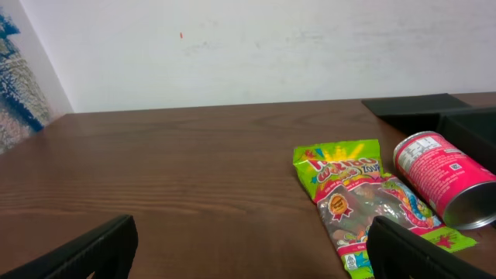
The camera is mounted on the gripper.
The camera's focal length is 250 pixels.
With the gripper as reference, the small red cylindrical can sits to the right.
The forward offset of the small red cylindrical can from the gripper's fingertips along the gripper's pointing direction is 13.9 centimeters.
